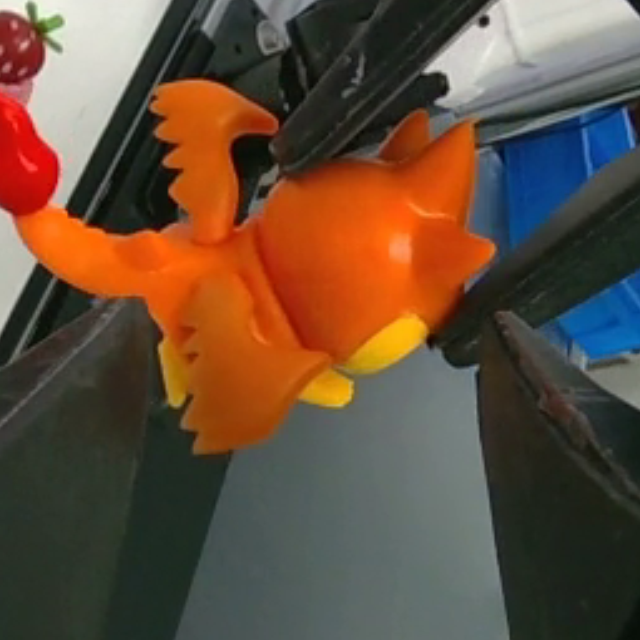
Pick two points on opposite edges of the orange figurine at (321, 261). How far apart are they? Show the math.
Real span: about 7.3 cm
Endpoints: (55, 271), (491, 255)
Span in the image = sqrt((491 - 55)^2 + (271 - 255)^2) = 436 px
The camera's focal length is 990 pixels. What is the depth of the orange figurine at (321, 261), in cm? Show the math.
Depth = focal length * real span / span in the image = 990 * 7.3 / 436 = 16.6 cm
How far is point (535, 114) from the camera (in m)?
0.871
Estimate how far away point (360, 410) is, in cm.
65.3
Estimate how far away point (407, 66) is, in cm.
15.7
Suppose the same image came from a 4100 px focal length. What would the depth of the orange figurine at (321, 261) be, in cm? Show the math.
Depth = focal length * real span / span in the image = 4100 * 7.3 / 436 = 68.6 cm
